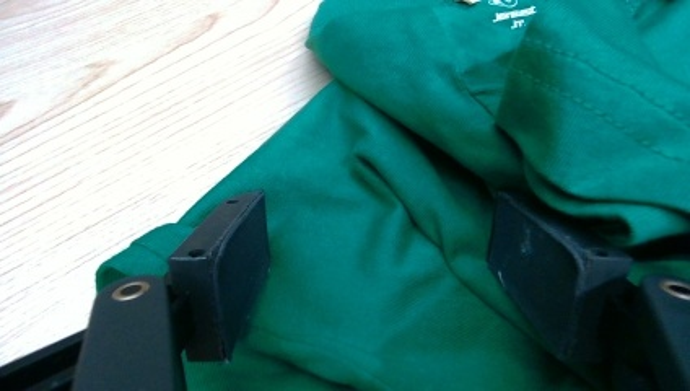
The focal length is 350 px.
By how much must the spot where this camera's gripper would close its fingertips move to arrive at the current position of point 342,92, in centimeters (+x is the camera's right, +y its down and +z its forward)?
(-1.1, -4.4, 1.0)

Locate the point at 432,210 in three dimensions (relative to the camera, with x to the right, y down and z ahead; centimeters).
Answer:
(2.4, 0.4, 9.8)

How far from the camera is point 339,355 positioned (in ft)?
0.262

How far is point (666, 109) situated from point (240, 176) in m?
0.098

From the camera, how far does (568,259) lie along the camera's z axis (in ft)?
0.218

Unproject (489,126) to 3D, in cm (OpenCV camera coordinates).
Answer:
(3.6, -1.8, 8.9)

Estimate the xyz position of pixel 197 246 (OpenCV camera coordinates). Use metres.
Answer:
(-0.028, 0.010, 0.068)

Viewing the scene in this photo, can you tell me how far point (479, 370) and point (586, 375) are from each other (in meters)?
0.022

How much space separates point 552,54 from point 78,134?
146 millimetres

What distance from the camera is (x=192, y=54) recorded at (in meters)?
0.142

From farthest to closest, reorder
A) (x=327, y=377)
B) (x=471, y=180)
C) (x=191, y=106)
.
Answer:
(x=191, y=106), (x=471, y=180), (x=327, y=377)

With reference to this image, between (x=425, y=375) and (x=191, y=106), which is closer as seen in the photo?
(x=425, y=375)

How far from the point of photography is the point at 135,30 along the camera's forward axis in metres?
0.147

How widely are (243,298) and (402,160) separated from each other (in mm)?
58

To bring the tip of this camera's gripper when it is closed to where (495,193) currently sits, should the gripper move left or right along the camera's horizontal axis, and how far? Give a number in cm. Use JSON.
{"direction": "right", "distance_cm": 3.0}

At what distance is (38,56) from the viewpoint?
13.9 centimetres

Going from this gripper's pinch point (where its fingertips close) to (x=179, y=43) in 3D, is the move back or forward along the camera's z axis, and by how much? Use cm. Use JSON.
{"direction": "forward", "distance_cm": 3.1}

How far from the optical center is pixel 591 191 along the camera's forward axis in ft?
0.228

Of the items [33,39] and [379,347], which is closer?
[379,347]

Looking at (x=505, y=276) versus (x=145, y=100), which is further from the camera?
(x=145, y=100)

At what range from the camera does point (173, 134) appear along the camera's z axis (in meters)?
0.125

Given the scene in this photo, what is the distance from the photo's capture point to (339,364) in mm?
79

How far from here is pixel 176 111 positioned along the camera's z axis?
129 mm

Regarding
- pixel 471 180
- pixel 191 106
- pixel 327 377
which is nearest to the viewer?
pixel 327 377

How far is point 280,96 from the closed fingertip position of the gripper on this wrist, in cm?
6.0

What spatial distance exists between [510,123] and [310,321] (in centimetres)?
6.6
